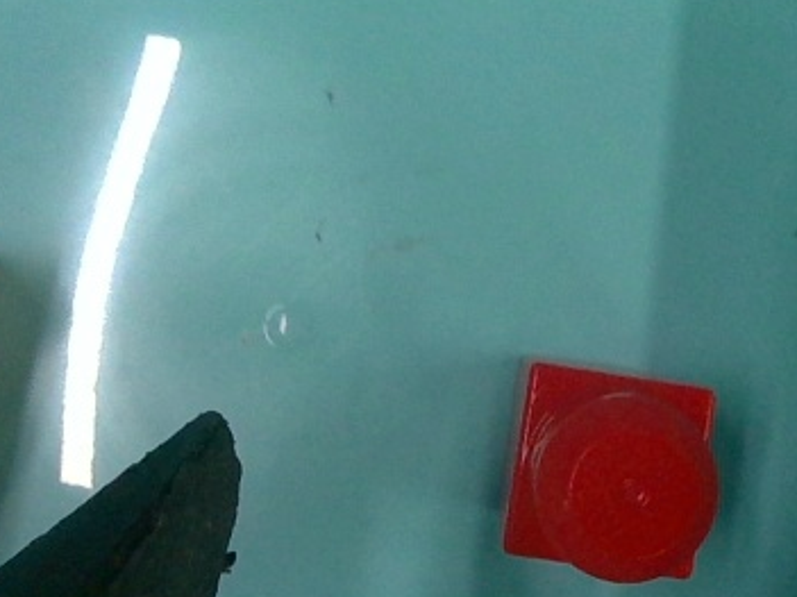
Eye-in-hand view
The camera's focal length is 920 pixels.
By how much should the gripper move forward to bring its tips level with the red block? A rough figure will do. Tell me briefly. About 0.02 metres.
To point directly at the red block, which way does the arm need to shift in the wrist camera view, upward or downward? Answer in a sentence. It has to go down to point at the red block.
